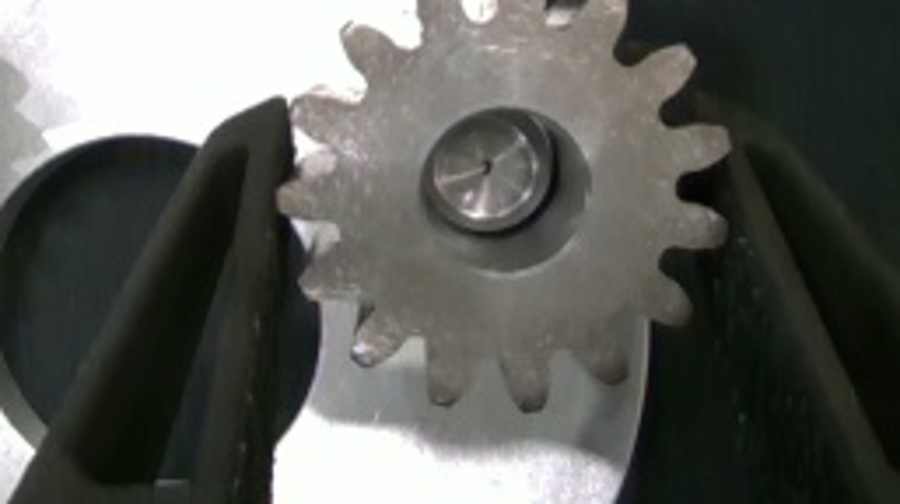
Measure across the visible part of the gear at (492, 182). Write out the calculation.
Physical span ~ 3.4 cm
Edge pixels: (301, 167), (678, 197)
Span in pixels = sqrt((678 - 301)**2 + (197 - 167)**2) = 378 px
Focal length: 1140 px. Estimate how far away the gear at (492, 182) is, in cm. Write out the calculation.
Depth = focal length * physical span / span in pixels = 1140 * 3.4 / 378 = 10.3 cm
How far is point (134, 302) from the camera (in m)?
0.091
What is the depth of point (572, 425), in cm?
14.9
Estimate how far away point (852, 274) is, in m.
0.094
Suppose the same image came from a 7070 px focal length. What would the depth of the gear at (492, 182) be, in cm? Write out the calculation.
Depth = focal length * physical span / span in pixels = 7070 * 3.4 / 378 = 63.6 cm
